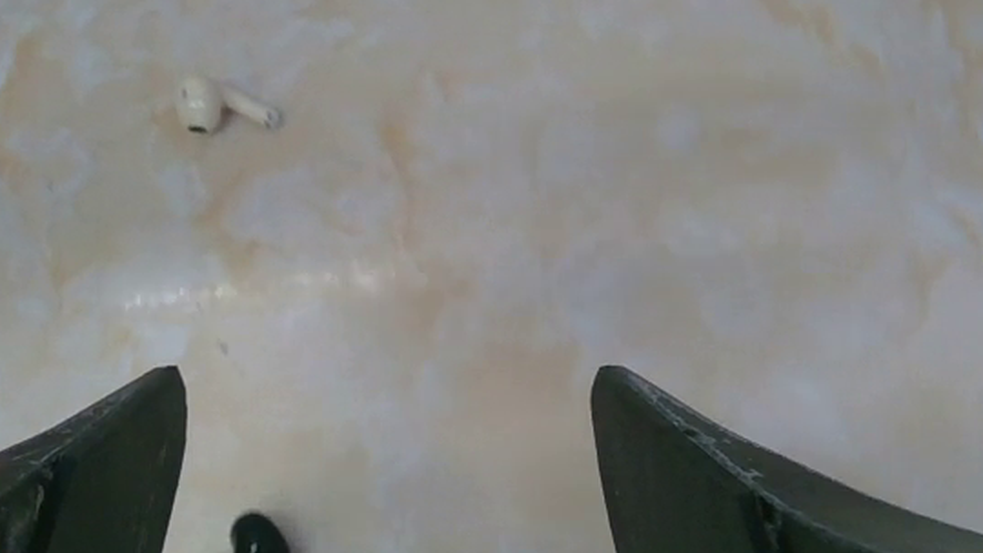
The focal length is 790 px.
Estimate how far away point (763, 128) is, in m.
0.23
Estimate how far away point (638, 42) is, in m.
0.25
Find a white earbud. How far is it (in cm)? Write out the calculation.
Pixel: (202, 100)
Endpoints: (175, 104), (263, 104)
Size in pixels = 263 - 175 = 88 px
Physical size ≈ 2.7 cm
Distance = focal length * physical size / size in pixels = 790 * 2.7 / 88 = 24.2 cm
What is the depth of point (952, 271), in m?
0.21
